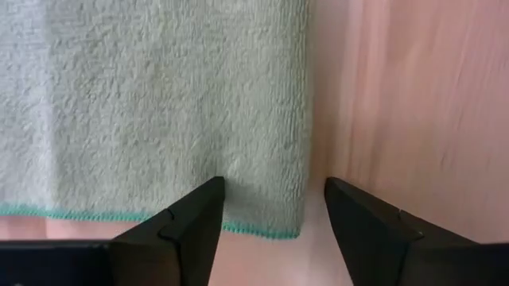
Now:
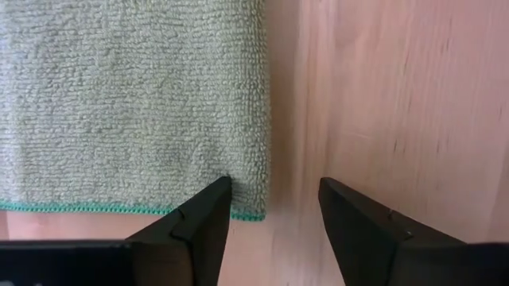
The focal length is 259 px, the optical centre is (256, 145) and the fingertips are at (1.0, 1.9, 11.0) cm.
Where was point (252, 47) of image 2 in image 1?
[299, 62]
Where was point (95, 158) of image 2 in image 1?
[129, 170]
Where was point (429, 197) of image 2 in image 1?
[475, 206]
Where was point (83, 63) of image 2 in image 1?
[121, 76]
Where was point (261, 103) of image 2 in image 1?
[304, 120]
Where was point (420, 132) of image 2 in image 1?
[470, 143]
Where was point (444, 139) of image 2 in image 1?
[495, 149]
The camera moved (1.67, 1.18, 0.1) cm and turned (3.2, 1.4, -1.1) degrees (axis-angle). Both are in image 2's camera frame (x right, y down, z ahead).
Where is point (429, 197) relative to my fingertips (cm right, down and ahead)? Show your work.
Same point in image 1: (475, 206)
Lens distortion: small
Without the rotation = (475, 206) rotated by (-3.2, -1.4, 1.1) degrees = (466, 224)
Disparity in x = 466 − 429 = 37 px
Pixels from centre = 466 − 256 = 210 px
Depth = (focal length × move right − pixels from centre × move ahead) ÷ disparity = (259 × 1.67 − 210 × 0.1) ÷ 37 = (432.53 − 21) ÷ 37 = 411.53 ÷ 37 = 11.1 cm
Right of the camera = (x − centre x) × depth ÷ focal length = (429 − 256) × 11.1 ÷ 259 = 7.4 cm
Down from the camera = (y − centre y) × depth ÷ focal length = (197 − 145) × 11.1 ÷ 259 = 2.2 cm
From the fingertips = (right, down, depth) − fingertips = (7.4, 2.2, 11.1) − (1.0, 1.9, 11.0) = (6.4, 0.3, 0.1) cm
Between the fingers? no
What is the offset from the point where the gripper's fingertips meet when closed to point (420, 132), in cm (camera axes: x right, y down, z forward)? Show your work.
Same point in image 1: (470, 143)
Lens distortion: small
Without the rotation = (470, 143) rotated by (-3.2, -1.4, 1.1) degrees = (460, 161)
Disparity in x = 460 − 420 = 40 px
Pixels from centre = 460 − 256 = 204 px
Depth = (focal length × move right − pixels from centre × move ahead) ÷ disparity = (259 × 1.67 − 204 × 0.1) ÷ 40 = (432.53 − 20.4) ÷ 40 = 412.13 ÷ 40 = 10.3 cm
Right of the camera = (x − centre x) × depth ÷ focal length = (420 − 256) × 10.3 ÷ 259 = 6.5 cm
Down from the camera = (y − centre y) × depth ÷ focal length = (132 − 145) × 10.3 ÷ 259 = -0.5 cm
From the fingertips = (right, down, depth) − fingertips = (6.5, -0.5, 10.3) − (1.0, 1.9, 11.0) = (5.5, -2.4, -0.7) cm
Between the fingers? no
